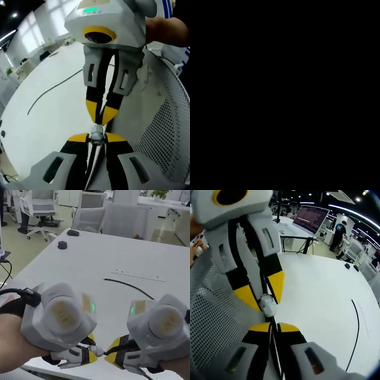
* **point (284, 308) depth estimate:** 0.291 m
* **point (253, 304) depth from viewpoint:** 0.095 m
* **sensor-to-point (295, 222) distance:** 0.601 m
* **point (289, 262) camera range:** 0.473 m
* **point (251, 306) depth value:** 0.095 m
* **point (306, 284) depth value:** 0.387 m
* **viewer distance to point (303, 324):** 0.265 m
